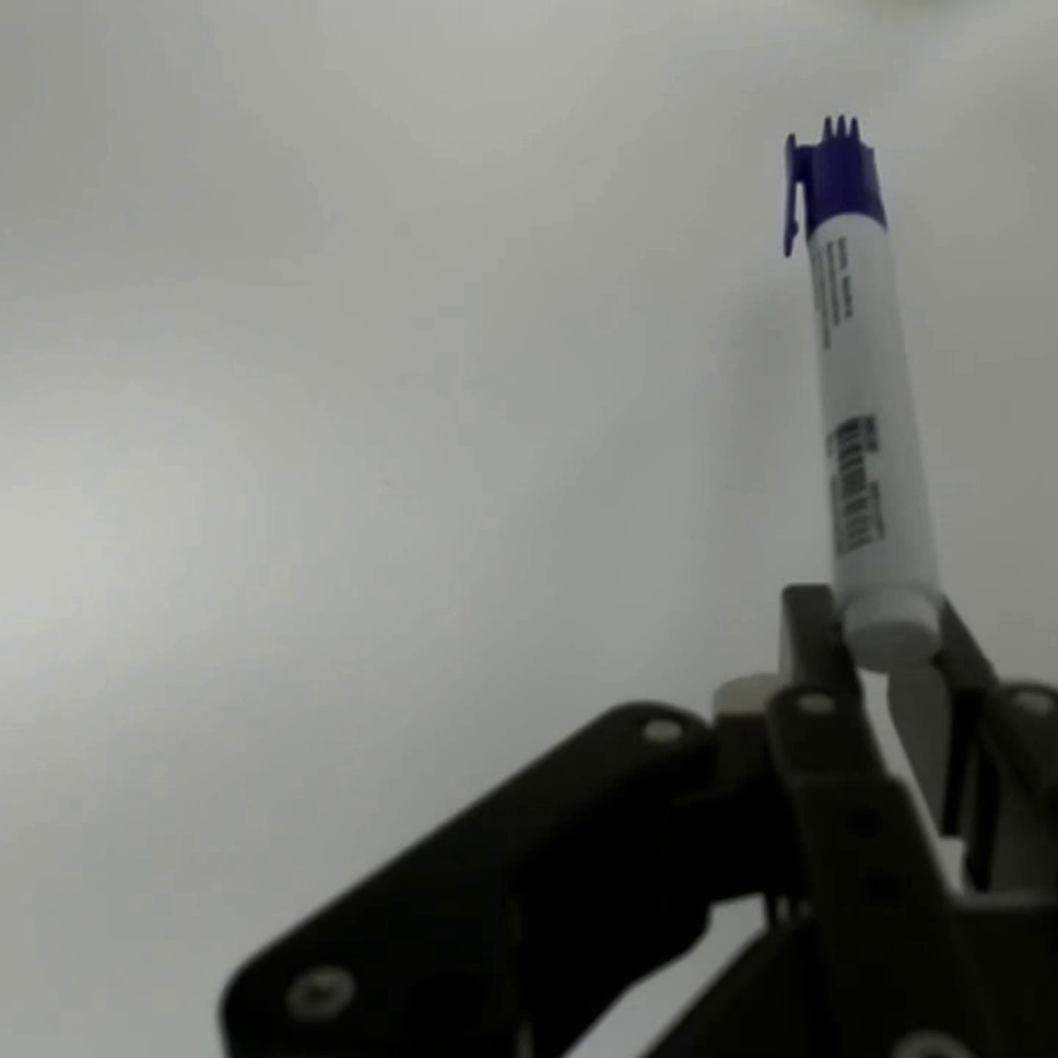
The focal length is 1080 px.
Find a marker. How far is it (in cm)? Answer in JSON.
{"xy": [888, 600], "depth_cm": 14.9}
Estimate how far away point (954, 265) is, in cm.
32.9
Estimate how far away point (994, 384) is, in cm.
33.8
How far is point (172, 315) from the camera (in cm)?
33.3
